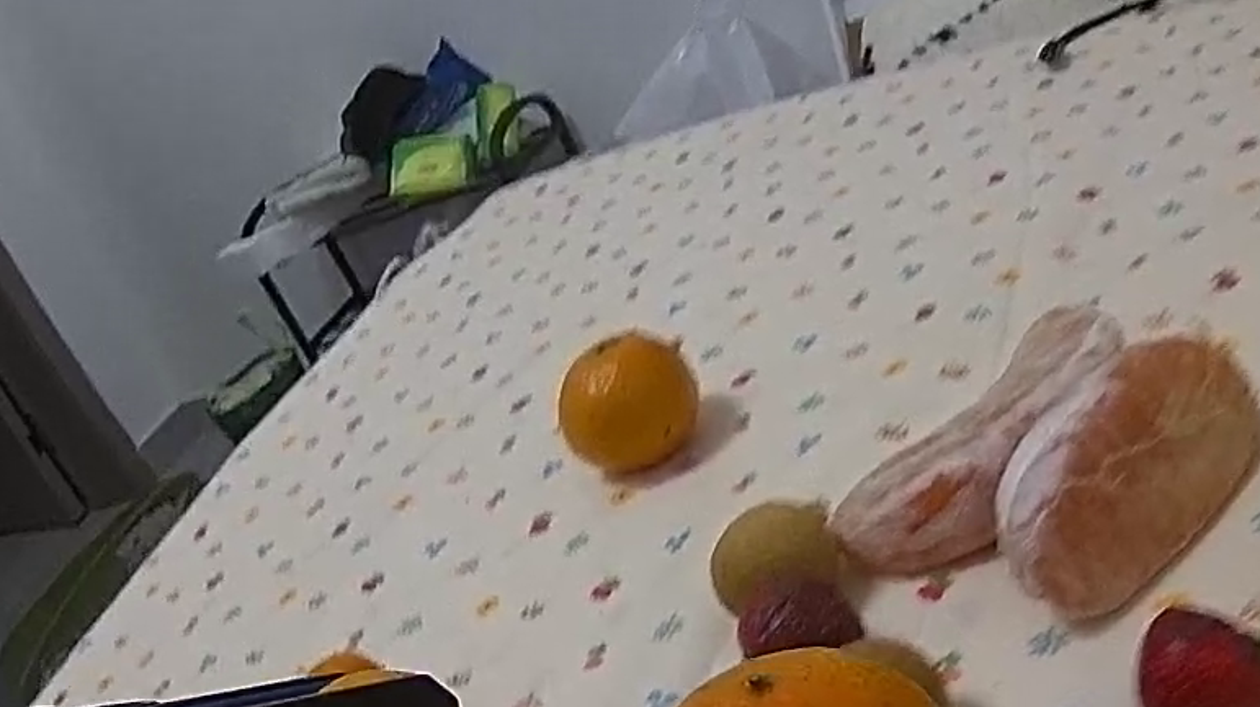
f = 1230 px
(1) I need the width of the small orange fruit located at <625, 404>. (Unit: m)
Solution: 0.039 m
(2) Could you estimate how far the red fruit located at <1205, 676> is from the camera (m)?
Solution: 0.186 m
